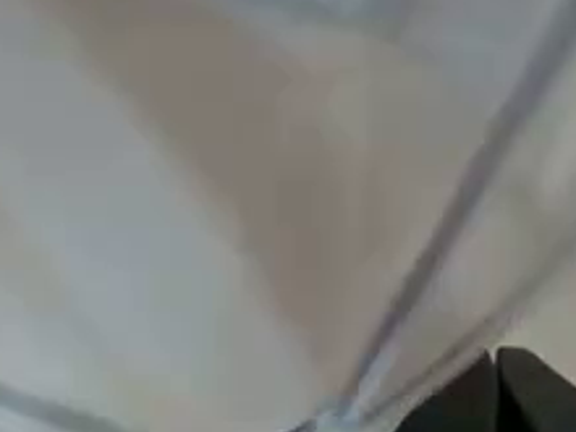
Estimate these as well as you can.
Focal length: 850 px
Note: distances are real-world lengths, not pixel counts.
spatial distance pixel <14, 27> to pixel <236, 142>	2.0 in
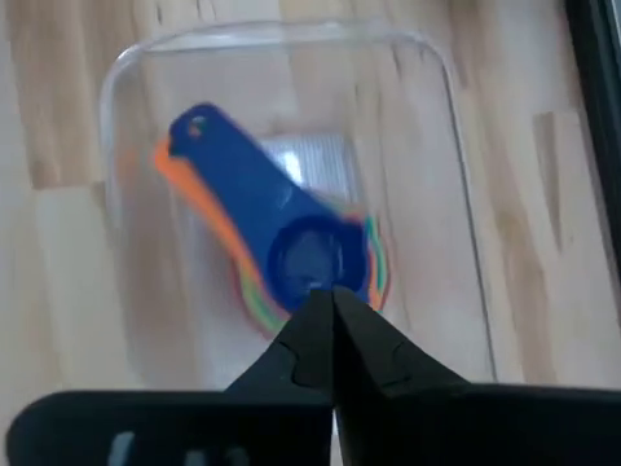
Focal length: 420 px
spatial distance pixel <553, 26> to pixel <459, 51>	3.4 in
